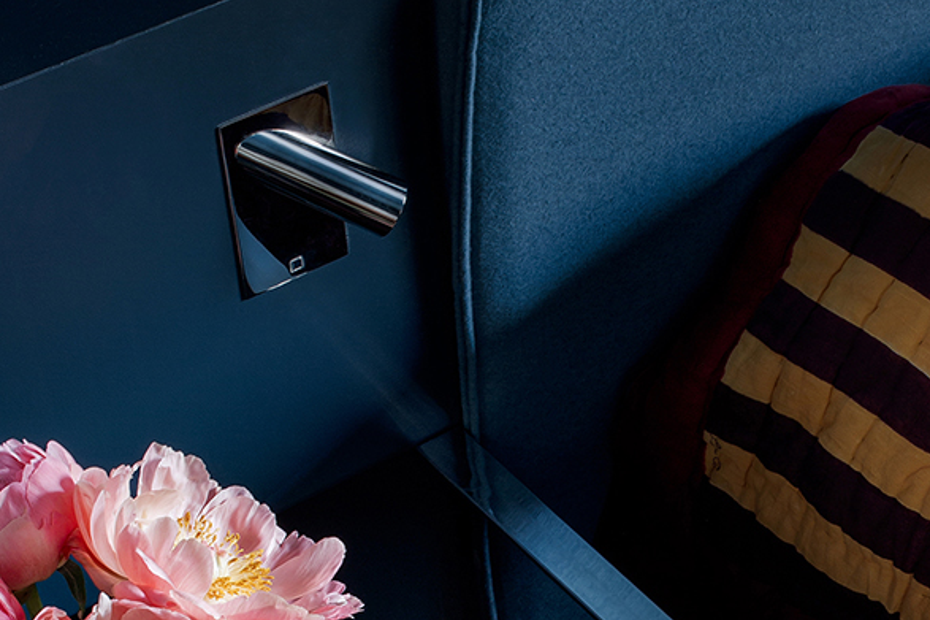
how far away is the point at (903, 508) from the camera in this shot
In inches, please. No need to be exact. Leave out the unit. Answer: 81
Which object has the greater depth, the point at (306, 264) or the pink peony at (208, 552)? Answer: point at (306, 264)
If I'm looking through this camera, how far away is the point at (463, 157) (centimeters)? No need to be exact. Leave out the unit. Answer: 197
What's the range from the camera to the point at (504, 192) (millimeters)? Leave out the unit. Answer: 1997
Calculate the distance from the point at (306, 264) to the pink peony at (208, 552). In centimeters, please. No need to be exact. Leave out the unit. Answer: 34
